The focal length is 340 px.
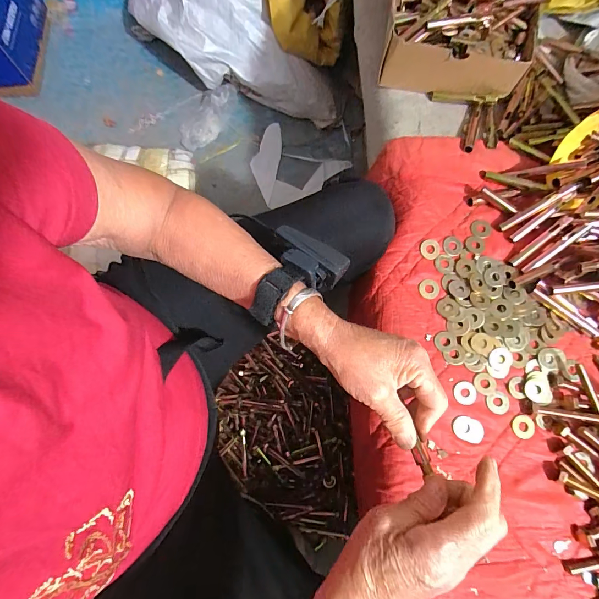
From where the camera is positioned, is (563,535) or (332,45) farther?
(332,45)

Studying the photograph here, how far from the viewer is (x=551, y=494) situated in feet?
1.116

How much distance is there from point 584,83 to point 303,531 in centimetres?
90.4

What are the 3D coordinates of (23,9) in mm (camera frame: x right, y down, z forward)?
(-731, -765, 977)

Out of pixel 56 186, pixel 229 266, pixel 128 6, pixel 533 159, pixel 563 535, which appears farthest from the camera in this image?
pixel 128 6

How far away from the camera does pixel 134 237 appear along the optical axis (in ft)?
0.974

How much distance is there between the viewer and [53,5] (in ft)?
3.523

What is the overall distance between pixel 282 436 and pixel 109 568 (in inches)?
18.50

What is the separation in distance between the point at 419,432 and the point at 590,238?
0.328 meters

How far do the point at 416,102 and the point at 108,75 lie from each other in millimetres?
999

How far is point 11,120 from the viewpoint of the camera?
204 millimetres

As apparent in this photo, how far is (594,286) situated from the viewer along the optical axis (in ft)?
1.251

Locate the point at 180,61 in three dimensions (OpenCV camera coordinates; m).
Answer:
(-0.346, -0.687, 1.055)

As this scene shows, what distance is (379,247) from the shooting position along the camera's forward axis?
1.347 ft

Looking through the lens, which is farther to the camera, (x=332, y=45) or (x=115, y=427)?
(x=332, y=45)

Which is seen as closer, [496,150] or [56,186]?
[56,186]

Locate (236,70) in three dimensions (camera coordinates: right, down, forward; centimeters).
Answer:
(-15.5, -56.2, 88.8)

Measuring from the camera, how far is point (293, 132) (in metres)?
1.008

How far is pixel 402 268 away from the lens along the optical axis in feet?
1.369

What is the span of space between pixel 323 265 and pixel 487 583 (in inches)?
13.81

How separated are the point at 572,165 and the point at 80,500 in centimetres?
58.0

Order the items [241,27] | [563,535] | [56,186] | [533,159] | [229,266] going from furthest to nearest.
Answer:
[241,27] > [533,159] > [563,535] > [229,266] > [56,186]

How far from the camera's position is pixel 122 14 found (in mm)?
1081
